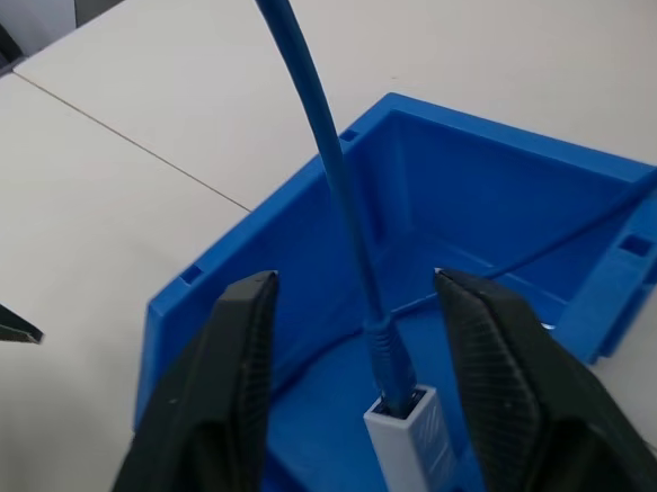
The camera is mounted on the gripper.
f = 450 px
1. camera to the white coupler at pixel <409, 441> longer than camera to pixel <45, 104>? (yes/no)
no
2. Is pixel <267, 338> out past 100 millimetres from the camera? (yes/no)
no
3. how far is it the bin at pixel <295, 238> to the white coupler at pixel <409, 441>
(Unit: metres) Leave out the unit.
0.099
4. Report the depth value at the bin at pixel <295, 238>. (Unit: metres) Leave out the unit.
0.200
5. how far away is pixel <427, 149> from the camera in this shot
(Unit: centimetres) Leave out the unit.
20.7
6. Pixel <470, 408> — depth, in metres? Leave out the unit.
0.083
